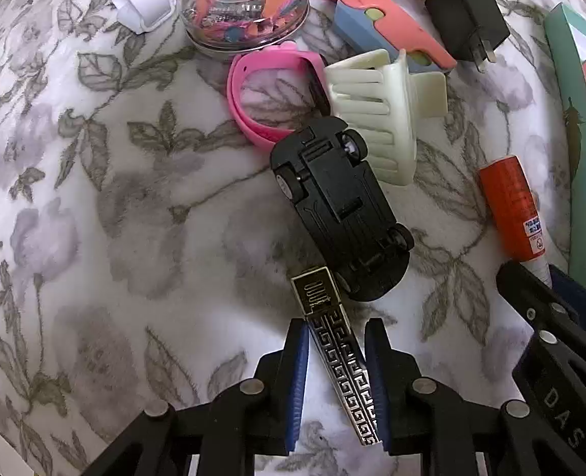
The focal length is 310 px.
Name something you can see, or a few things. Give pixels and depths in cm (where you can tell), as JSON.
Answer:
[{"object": "black toy car", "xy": [342, 209], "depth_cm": 11.0}, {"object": "pink band", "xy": [268, 100]}, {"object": "orange-and-blue block", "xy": [385, 27], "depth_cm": 12.7}, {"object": "black charger", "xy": [469, 19], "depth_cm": 11.4}]

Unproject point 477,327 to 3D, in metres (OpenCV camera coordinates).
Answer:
(0.089, 0.044, 0.129)

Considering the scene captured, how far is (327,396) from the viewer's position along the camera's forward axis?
126 mm

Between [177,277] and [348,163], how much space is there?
8.7cm

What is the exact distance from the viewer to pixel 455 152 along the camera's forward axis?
0.455 ft

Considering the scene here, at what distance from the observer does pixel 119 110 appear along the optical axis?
14.2 cm

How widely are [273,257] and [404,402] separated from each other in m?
0.082

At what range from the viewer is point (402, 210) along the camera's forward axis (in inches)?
5.34

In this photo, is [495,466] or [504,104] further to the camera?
[504,104]

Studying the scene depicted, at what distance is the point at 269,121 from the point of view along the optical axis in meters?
0.140

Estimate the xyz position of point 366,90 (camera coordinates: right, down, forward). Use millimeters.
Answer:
(24, -51, 97)

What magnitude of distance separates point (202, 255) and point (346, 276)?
0.207ft

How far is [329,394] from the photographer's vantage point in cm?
12.6

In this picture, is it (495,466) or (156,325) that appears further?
(156,325)

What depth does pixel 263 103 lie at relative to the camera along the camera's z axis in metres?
0.141

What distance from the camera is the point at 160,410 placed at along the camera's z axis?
0.065 meters

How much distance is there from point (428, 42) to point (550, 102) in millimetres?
106
